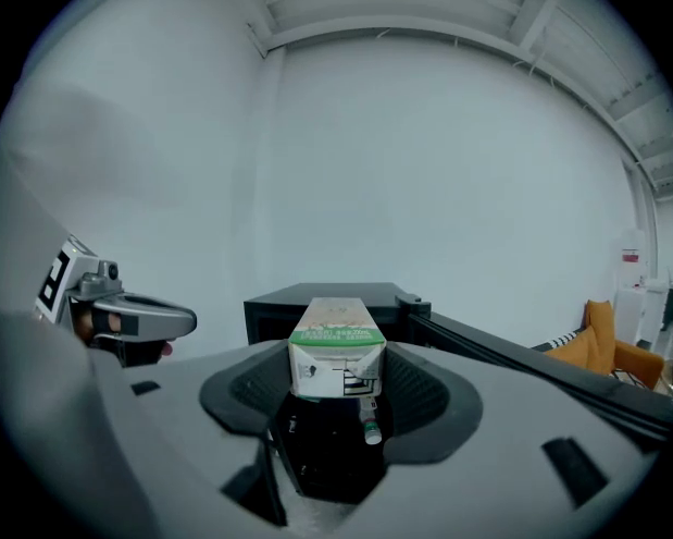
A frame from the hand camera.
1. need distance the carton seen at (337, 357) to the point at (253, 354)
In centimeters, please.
The distance is about 4.3 cm.
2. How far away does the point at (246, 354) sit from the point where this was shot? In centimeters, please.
I'd say 6.8 cm.
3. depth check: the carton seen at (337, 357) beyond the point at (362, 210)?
no
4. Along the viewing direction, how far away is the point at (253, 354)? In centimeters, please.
Looks like 7.0 cm.
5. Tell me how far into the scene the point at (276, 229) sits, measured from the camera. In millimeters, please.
I'd estimate 674 mm.
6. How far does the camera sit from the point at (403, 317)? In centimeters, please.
I'd say 27.6 cm.
